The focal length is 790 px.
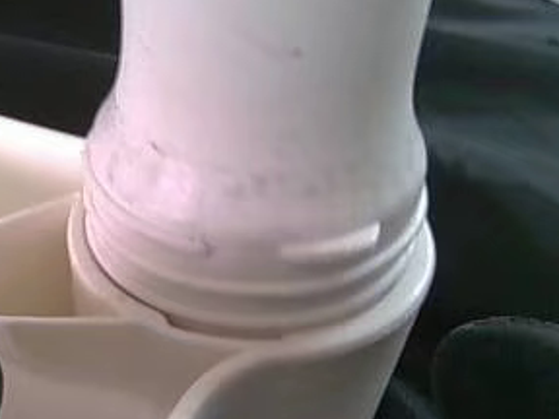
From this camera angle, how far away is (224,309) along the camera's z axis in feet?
0.40

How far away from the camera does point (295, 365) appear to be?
0.13 meters

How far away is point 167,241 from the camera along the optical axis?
0.12 metres

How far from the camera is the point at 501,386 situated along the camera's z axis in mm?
91

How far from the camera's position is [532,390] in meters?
0.09

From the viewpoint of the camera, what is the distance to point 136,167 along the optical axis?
12.0 cm

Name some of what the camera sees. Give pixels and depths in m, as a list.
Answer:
- leg socket (255,355): 0.124 m
